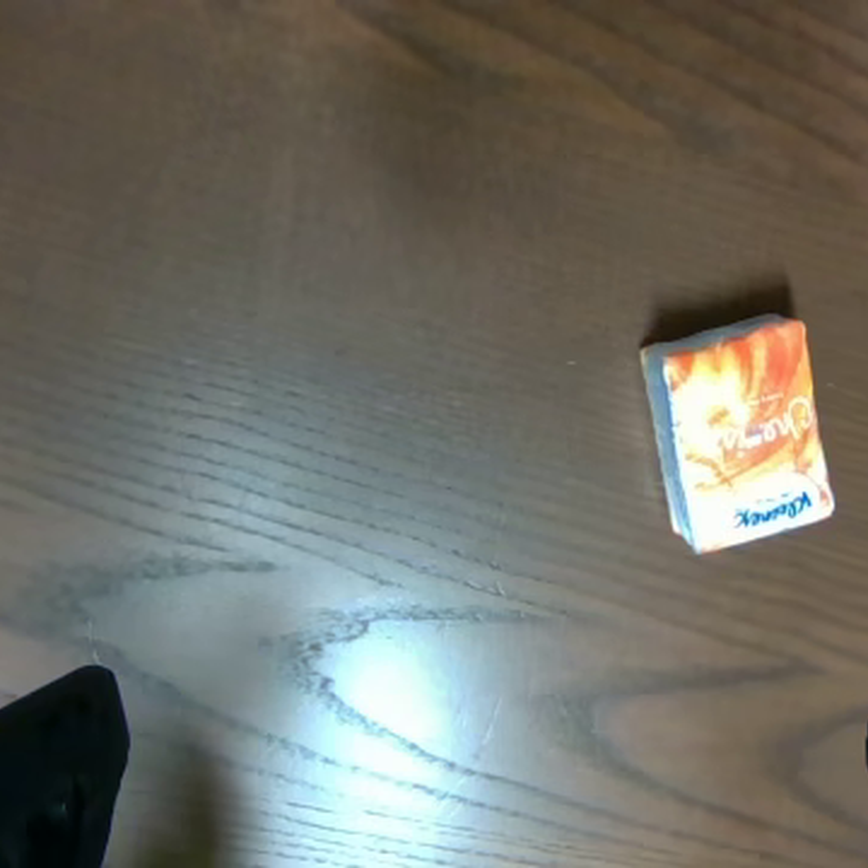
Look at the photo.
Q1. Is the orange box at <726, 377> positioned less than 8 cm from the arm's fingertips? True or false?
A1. False.

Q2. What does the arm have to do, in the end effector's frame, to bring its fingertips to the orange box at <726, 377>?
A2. Right 7.8 cm, down 2.5 cm and forward 17.3 cm.

